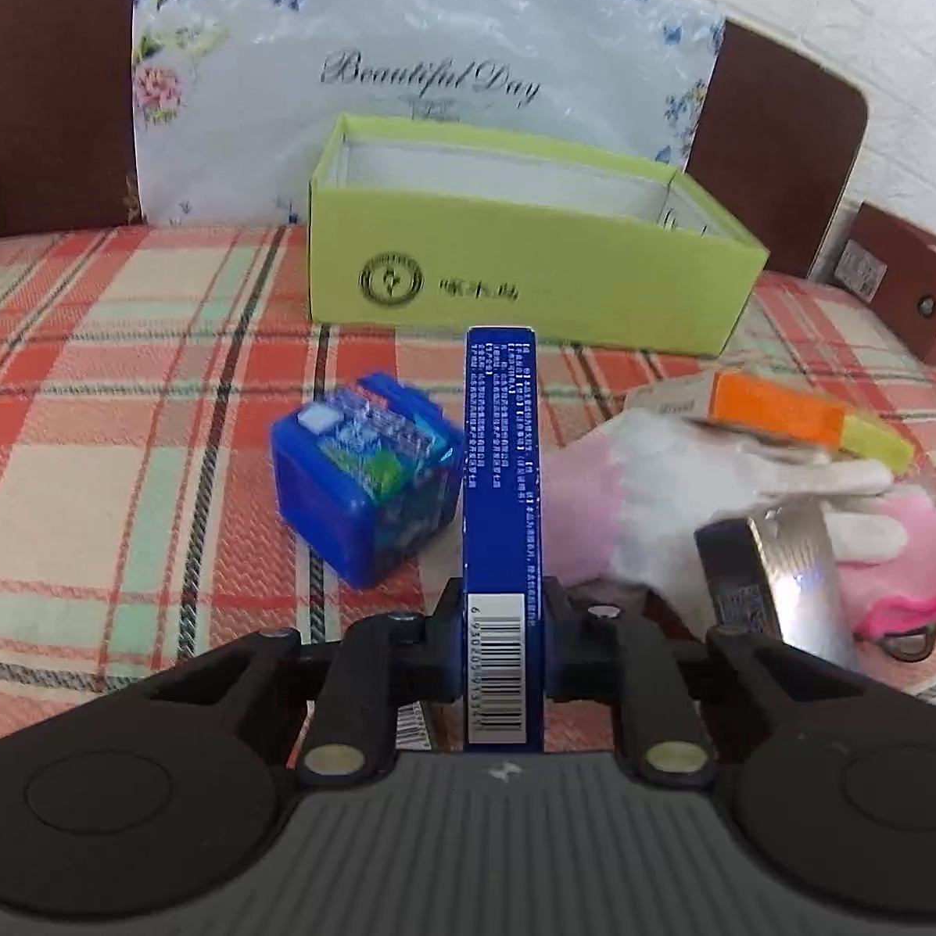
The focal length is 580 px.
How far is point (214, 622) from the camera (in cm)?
18.9
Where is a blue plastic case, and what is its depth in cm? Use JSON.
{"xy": [367, 460], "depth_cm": 19.3}
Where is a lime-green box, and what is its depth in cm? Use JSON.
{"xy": [432, 224], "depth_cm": 28.6}
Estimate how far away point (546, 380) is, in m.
0.33
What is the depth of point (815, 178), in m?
0.51
